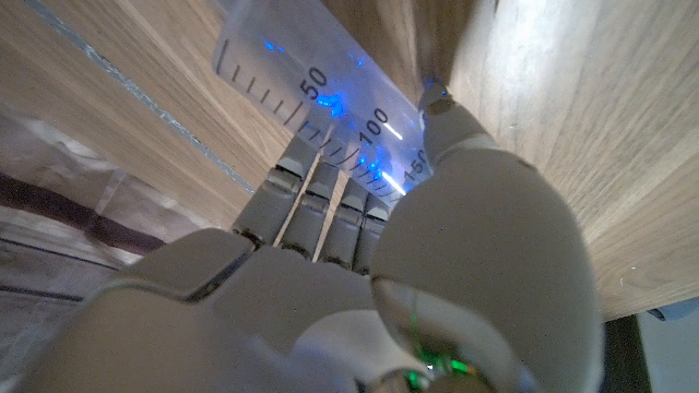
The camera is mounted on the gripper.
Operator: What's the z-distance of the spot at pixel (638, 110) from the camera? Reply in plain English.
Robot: The spot at pixel (638, 110) sits about 0.110 meters away.
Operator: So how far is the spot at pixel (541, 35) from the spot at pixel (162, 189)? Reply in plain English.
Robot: They're about 0.548 meters apart.
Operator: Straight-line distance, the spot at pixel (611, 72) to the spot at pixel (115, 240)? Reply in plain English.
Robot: It's about 0.578 meters.
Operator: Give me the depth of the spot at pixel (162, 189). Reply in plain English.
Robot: 0.444 meters.
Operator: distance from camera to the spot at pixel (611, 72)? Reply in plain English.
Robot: Around 0.101 meters.
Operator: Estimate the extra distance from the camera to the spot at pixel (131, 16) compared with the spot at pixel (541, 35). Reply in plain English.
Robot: About 0.048 meters further away.
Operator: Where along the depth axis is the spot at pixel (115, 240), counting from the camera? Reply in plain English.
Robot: That's 0.392 meters.
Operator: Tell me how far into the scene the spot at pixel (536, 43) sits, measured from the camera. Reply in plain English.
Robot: 0.099 meters.
